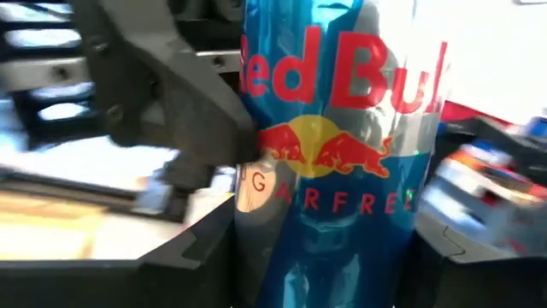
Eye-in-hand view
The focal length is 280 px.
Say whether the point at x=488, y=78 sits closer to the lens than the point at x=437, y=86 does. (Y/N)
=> N
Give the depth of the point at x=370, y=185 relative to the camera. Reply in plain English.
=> Seen from the camera, the point at x=370, y=185 lies at a depth of 0.064 m.
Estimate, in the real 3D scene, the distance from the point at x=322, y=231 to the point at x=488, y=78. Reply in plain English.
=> In the real scene, the point at x=322, y=231 and the point at x=488, y=78 are separated by 2.266 m, point to point.
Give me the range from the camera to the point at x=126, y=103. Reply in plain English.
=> The distance from the camera to the point at x=126, y=103 is 0.113 m.
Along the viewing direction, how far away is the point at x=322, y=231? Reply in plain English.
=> In camera coordinates, the point at x=322, y=231 has a depth of 0.066 m.
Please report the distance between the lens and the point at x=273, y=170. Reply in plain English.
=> The distance between the lens and the point at x=273, y=170 is 0.068 m.
